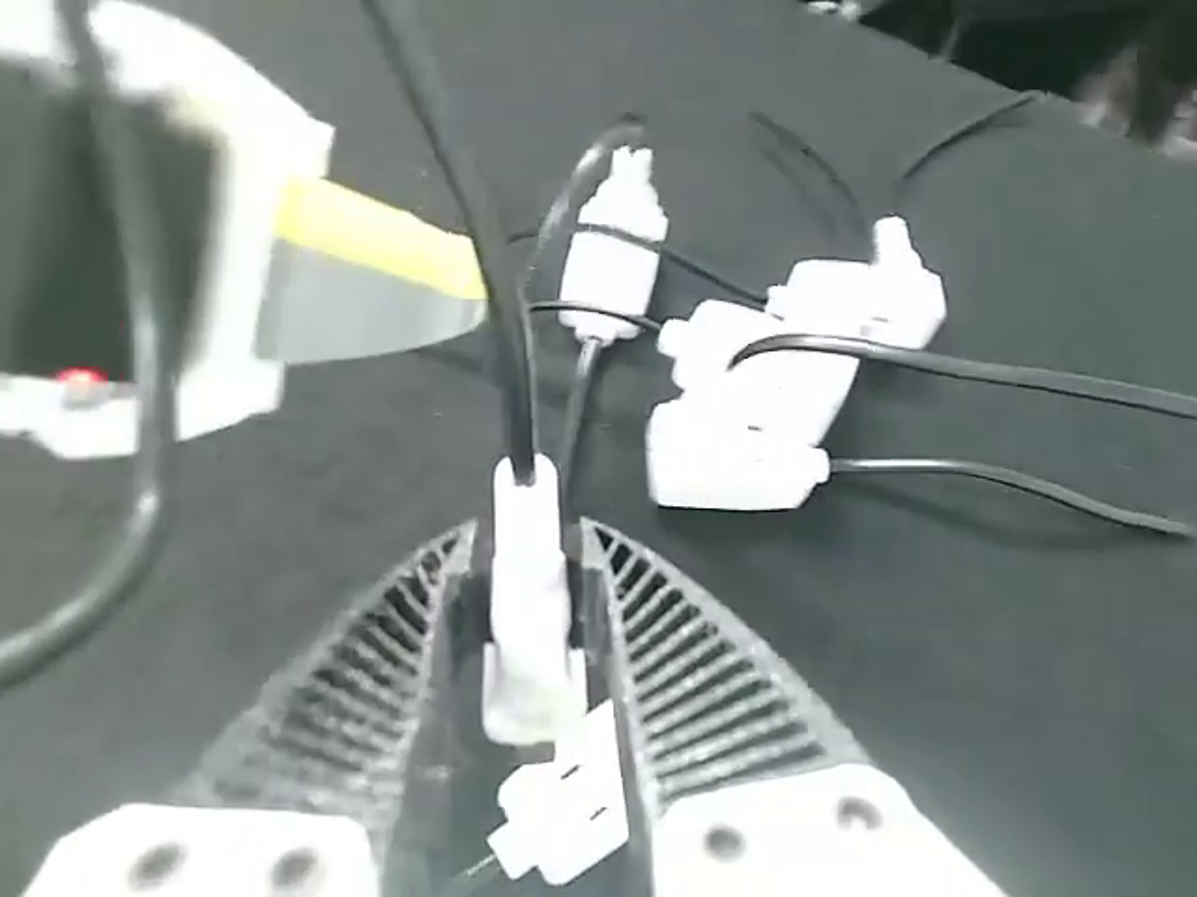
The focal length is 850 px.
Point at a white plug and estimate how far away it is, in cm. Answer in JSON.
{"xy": [528, 619], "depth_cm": 12.5}
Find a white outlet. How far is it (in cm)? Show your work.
Location: (558, 819)
Edges: (539, 763), (611, 853)
Apparent size = sqrt((611 - 539)^2 + (853 - 763)^2) = 115 px
True size: about 2.9 cm
Distance from the camera = focal length * true size / apparent size = 850 * 2.9 / 115 = 21.4 cm
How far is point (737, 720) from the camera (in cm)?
9.1
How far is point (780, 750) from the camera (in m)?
0.087
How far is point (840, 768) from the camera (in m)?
0.084
